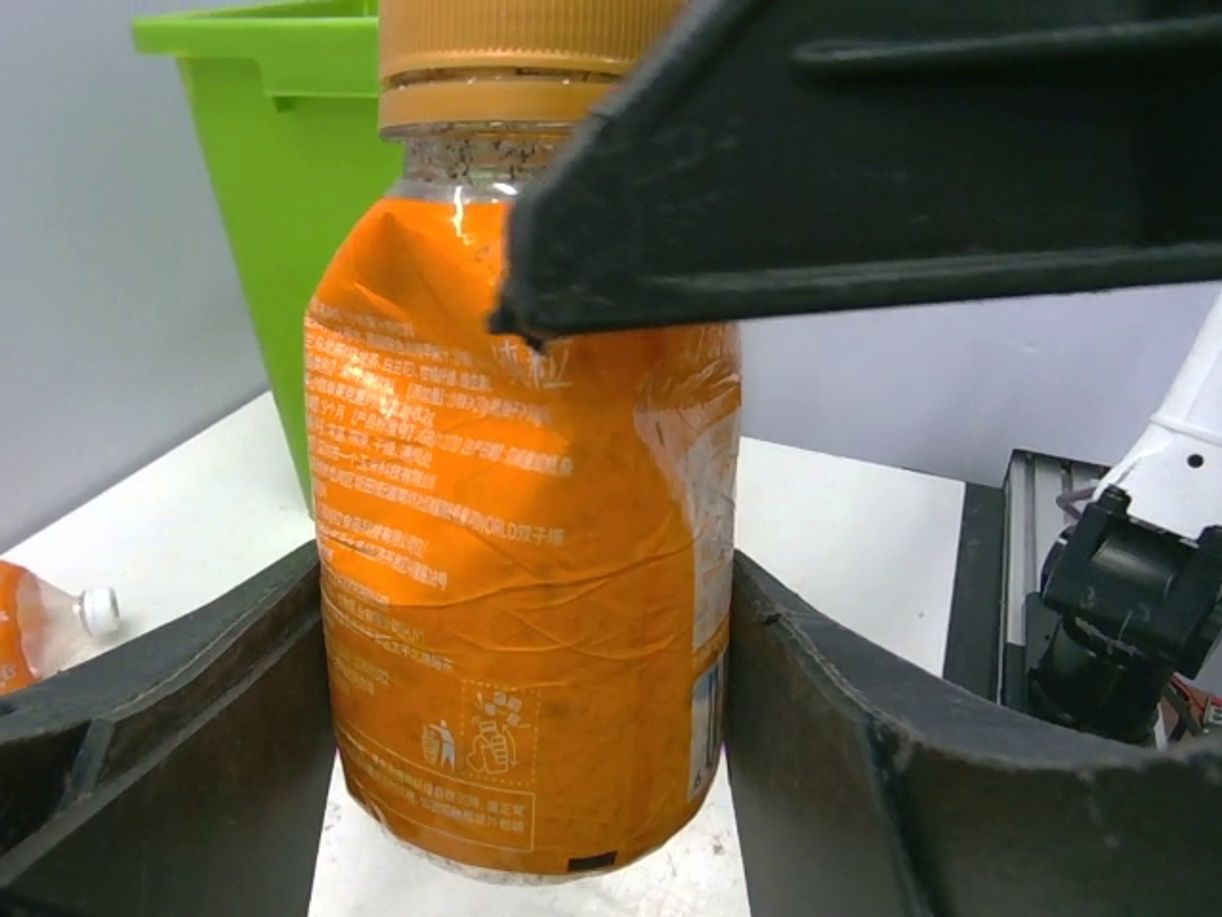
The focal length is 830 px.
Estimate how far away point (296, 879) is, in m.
0.115
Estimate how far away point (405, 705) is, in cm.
10.4
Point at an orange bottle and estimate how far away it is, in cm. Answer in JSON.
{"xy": [524, 472], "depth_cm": 9.2}
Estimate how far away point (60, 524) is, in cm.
70.0
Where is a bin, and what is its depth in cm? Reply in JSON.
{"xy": [277, 62], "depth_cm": 46.2}
